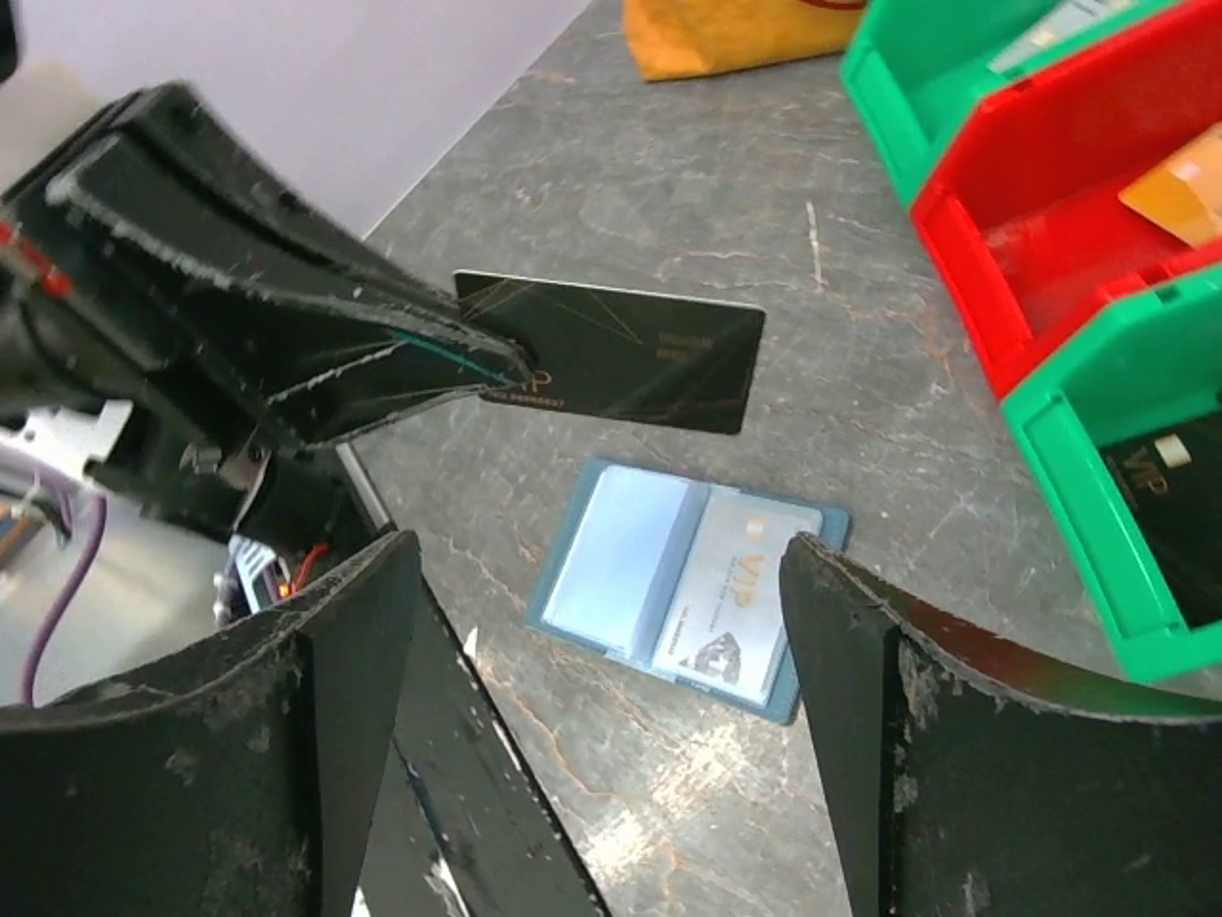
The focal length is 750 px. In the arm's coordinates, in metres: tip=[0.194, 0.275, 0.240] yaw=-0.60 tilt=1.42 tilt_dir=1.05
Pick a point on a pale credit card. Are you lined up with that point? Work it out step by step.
Pale credit card: at (722, 635)
Going straight down, the gripper lands at: (832, 727)
Gap right in the image ≈ -0.044 m
Gap up in the image ≈ 0.045 m
Image right, in the arm's axes = (cos(yaw), sin(yaw)) = (cos(-0.60), sin(-0.60)) = (0.825, -0.565)
Image up, in the arm's axes = (-sin(yaw), cos(yaw)) = (0.565, 0.825)
Move = gap right · image right + gap up · image up = -0.044 · (0.825, -0.565) + 0.045 · (0.565, 0.825) = (-0.011, 0.062) m
New position = tip + move = (0.194, 0.275) + (-0.011, 0.062) = (0.183, 0.337) m
Length of the move = √((-0.011)² + 0.062²) = 0.063 m
Lined up (within 0.02 m)? 0.063 ≥ 0.02, so no
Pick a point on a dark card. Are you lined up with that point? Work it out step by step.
Dark card: at (621, 354)
Going straight down, the gripper lands at: (832, 727)
Gap right in the image ≈ -0.009 m
Gap up in the image ≈ 0.073 m
Image right, in the arm's axes = (cos(yaw), sin(yaw)) = (cos(-0.60), sin(-0.60)) = (0.825, -0.565)
Image up, in the arm's axes = (-sin(yaw), cos(yaw)) = (0.565, 0.825)
Move = gap right · image right + gap up · image up = -0.009 · (0.825, -0.565) + 0.073 · (0.565, 0.825) = (0.034, 0.065) m
New position = tip + move = (0.194, 0.275) + (0.034, 0.065) = (0.228, 0.340) m
Length of the move = √(0.034² + 0.065²) = 0.073 m
Lined up (within 0.02 m)? 0.073 ≥ 0.02, so no
